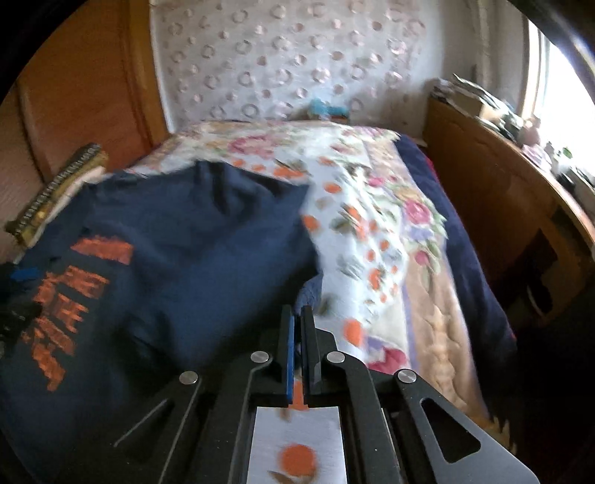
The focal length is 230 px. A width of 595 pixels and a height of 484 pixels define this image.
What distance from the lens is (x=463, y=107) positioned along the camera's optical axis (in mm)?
1016

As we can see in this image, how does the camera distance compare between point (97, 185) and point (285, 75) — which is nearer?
point (97, 185)

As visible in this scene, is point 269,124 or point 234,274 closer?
point 234,274

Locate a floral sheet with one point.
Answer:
(364, 231)

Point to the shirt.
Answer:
(179, 268)

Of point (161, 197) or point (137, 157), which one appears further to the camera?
point (137, 157)

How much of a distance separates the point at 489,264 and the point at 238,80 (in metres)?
2.19

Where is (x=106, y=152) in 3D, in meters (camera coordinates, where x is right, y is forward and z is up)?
(-0.915, 0.789, 0.511)

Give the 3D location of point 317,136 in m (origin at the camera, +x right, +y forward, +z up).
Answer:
(0.112, 1.045, 0.586)

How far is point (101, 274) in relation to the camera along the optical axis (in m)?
0.18

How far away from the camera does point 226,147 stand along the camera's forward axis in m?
1.00

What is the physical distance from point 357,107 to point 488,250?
1.44 m

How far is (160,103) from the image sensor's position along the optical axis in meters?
1.57

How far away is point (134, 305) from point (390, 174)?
2.857ft

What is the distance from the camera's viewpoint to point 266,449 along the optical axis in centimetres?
12.0

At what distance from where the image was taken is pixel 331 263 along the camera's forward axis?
187 millimetres

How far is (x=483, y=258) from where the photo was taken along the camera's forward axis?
3.227 ft

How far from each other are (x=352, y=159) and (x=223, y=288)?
872 mm

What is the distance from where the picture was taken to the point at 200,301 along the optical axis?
158mm
